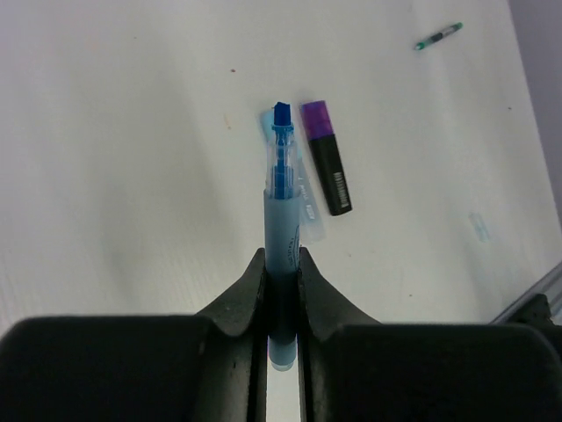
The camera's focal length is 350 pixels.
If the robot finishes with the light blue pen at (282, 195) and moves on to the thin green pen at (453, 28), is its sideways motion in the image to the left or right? Right.
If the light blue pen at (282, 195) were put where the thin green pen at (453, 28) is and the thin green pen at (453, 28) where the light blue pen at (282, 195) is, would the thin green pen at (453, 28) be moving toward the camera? Yes.
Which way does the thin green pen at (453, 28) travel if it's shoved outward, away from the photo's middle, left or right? Right.
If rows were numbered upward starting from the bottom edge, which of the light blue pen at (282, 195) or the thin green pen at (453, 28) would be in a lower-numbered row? The light blue pen.
